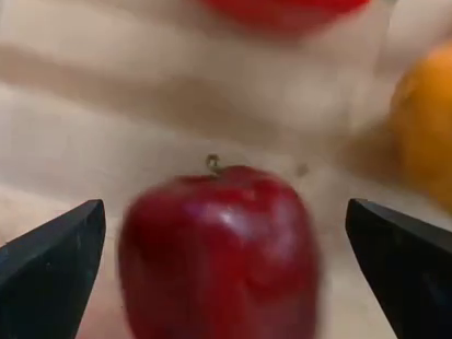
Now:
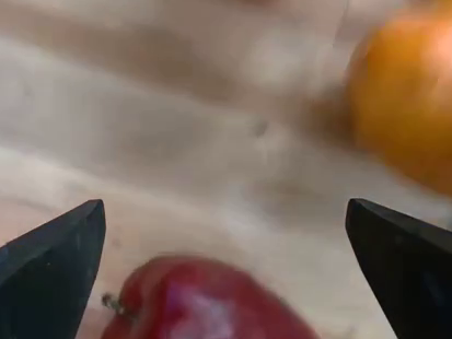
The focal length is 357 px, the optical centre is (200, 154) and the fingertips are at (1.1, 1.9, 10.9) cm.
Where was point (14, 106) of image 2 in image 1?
[60, 159]
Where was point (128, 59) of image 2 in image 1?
[165, 108]
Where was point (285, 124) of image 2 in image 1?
[327, 164]
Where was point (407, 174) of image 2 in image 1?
out of view
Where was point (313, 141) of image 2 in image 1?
[358, 181]
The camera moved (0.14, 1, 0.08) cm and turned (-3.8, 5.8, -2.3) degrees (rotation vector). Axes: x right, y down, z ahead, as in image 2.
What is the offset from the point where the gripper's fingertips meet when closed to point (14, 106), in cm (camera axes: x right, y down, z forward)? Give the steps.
In image 1: (60, 159)
Lens distortion: small
Corrected for the turn = (60, 159) rotated by (3.8, -5.8, 2.3) degrees = (17, 128)
Parallax in y = 128 - 106 = 22 px
Pixels from centre = 128 - 154 = -26 px
Depth = (focal length × move down - pixels from centre × move ahead) / parallax = (357 × 1 - (-26) × 0.08) / 22 = (357 - (-2.08)) / 22 = 359.08 / 22 = 16.3 cm
Right of the camera = (x - centre x) × depth / focal length = (14 - 200) × 16.3 / 357 = -8.5 cm
Down from the camera = (y - centre y) × depth / focal length = (106 - 154) × 16.3 / 357 = -2.2 cm
Offset = (right, down, depth) - fingertips = (-8.5, -2.2, 16.3) - (1.1, 1.9, 10.9) = (-9.6, -4.1, 5.4) cm
If I closed now, would that point be between the fingertips? no
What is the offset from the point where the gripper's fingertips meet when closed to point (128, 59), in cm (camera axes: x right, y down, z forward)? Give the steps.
In image 1: (165, 108)
Lens distortion: small
Corrected for the turn = (165, 108) rotated by (3.8, -5.8, 2.3) degrees = (130, 81)
Parallax in y = 81 - 59 = 22 px
Pixels from centre = 81 - 154 = -73 px
Depth = (focal length × move down - pixels from centre × move ahead) / parallax = (357 × 1 - (-73) × 0.08) / 22 = (357 - (-5.84)) / 22 = 362.84 / 22 = 16.5 cm
Right of the camera = (x - centre x) × depth / focal length = (128 - 200) × 16.5 / 357 = -3.3 cm
Down from the camera = (y - centre y) × depth / focal length = (59 - 154) × 16.5 / 357 = -4.4 cm
Offset = (right, down, depth) - fingertips = (-3.3, -4.4, 16.5) - (1.1, 1.9, 10.9) = (-4.4, -6.3, 5.6) cm
If I closed now, would that point be between the fingertips? no
